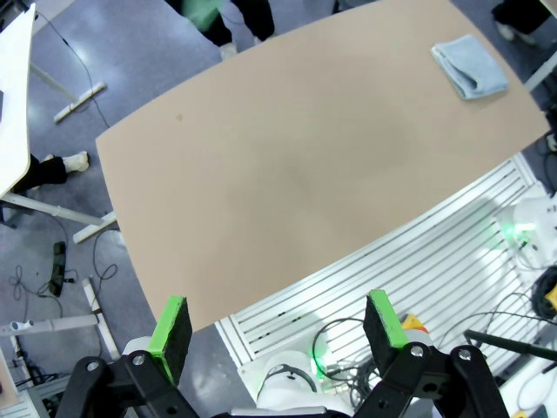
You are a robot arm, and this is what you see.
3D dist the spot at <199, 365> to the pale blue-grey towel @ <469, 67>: 1.732 m.
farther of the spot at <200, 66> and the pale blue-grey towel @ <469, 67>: The spot at <200, 66>.
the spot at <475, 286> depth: 0.735 m.
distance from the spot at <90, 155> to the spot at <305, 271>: 1.796 m.
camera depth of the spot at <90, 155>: 1.805 m.
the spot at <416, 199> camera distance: 0.662 m.
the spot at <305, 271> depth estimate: 0.661 m.
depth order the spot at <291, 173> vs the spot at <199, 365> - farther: The spot at <199, 365>.
